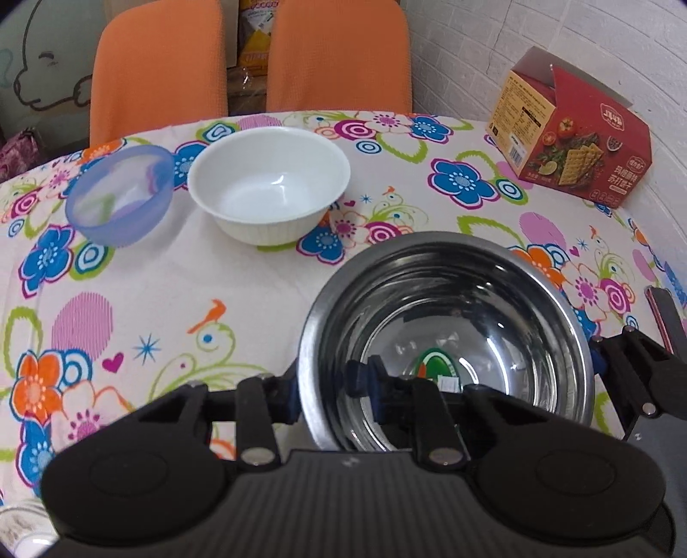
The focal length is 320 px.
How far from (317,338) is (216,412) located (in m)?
0.050

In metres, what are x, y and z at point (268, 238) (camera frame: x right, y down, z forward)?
(-0.056, -0.030, 0.202)

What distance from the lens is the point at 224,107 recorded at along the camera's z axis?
60.1 cm

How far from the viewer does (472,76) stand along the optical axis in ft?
2.155

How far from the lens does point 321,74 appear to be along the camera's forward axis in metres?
0.652

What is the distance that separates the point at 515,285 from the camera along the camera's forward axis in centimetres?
15.9

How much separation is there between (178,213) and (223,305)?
0.332 feet

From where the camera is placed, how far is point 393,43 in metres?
0.644

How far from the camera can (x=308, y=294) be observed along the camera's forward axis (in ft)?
0.689

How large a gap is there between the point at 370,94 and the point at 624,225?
65.6cm

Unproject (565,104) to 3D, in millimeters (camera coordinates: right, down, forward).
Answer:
(233, -201, 254)

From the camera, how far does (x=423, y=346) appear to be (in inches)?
6.72

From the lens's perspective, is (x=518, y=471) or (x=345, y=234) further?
(x=345, y=234)

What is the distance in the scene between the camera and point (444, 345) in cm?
17.2

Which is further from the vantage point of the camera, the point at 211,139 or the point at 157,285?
the point at 211,139

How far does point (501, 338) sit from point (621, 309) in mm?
222

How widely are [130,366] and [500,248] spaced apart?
229 mm

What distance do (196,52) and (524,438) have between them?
0.800 m

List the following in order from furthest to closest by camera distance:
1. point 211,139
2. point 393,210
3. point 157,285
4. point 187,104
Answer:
point 187,104 → point 211,139 → point 393,210 → point 157,285

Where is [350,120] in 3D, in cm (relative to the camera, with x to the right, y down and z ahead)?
(-0.6, -20.1, 35.2)

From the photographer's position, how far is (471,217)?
28.4 cm

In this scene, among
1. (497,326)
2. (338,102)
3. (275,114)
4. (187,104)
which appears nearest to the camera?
(497,326)

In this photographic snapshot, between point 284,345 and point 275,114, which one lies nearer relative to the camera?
point 284,345
